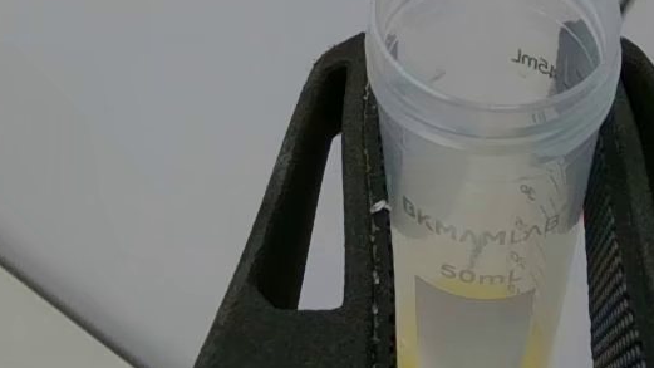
Depth to point (x=439, y=312), please. Measure in centimetres.
~17.2 centimeters

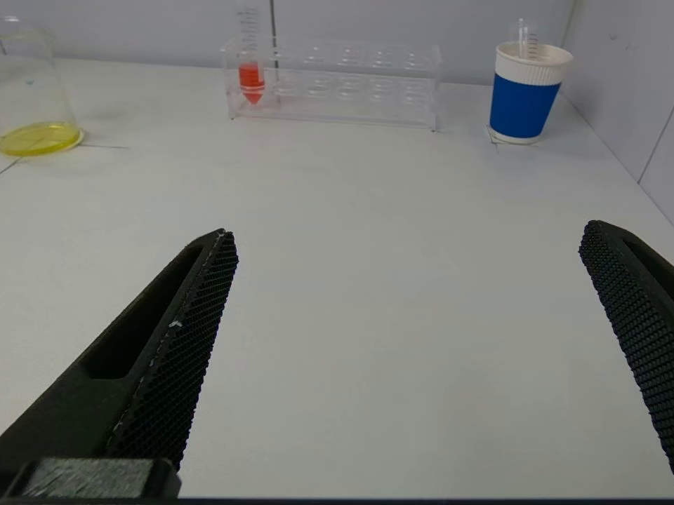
Depth to point (x=509, y=30), please. Measure in centimetres.
~61.7 centimeters

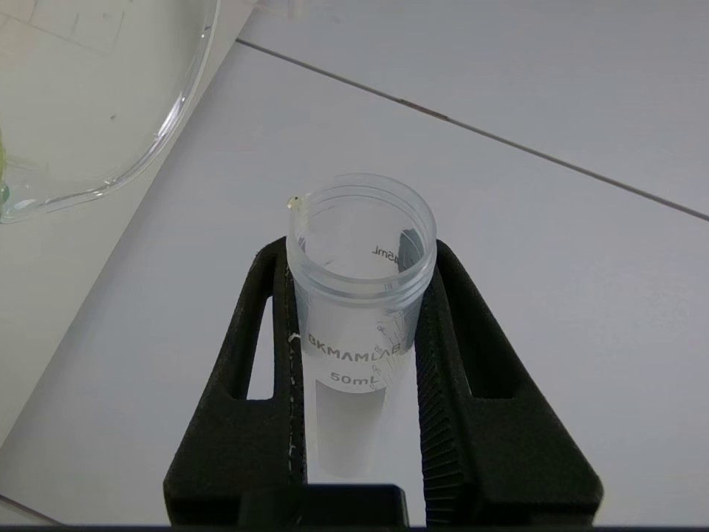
Depth to the tube located at (x=362, y=295), please. Measure in centimetres.
~13.7 centimeters

